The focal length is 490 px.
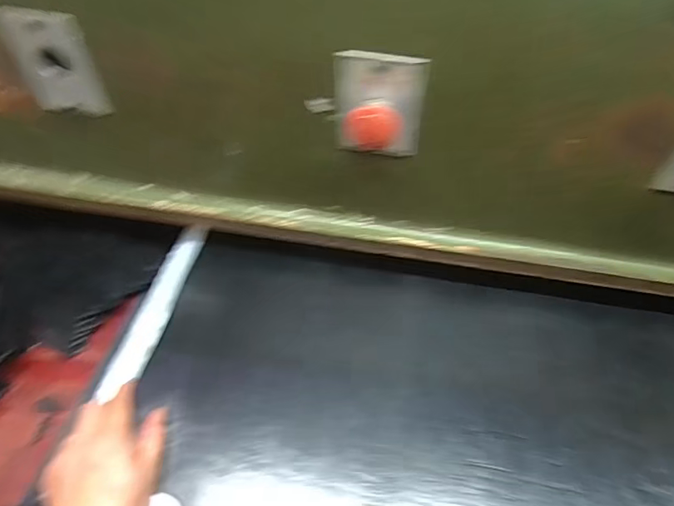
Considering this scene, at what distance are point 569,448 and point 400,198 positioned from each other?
0.278 m

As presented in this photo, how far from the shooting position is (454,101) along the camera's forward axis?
40.9 cm

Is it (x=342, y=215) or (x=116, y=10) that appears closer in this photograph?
(x=116, y=10)

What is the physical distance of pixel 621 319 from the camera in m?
0.502

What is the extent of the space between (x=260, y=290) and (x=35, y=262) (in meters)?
0.278

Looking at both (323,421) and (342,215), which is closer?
(323,421)

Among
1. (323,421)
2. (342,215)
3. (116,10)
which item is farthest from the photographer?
(342,215)

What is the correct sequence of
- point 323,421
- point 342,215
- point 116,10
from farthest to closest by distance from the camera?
point 342,215, point 323,421, point 116,10

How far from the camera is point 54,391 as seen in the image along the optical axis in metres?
0.519

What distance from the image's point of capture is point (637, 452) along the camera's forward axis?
1.350ft

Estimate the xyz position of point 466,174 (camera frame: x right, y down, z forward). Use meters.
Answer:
(0.120, -0.073, 0.449)

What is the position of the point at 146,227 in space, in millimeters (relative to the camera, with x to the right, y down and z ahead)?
(-224, -29, 589)

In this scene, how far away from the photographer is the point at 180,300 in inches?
20.71

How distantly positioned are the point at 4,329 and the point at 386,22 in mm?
488

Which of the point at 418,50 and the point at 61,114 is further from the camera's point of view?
the point at 61,114

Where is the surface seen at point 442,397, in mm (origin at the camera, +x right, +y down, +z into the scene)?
(99, 135, 447)

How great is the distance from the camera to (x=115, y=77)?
0.443 meters

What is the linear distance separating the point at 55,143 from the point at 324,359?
347 mm

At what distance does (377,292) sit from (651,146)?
0.274 meters

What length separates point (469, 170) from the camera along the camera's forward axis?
0.445 meters

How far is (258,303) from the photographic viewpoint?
1.705 feet

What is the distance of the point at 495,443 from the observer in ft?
1.392

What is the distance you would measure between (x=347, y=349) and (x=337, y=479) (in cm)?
11.8
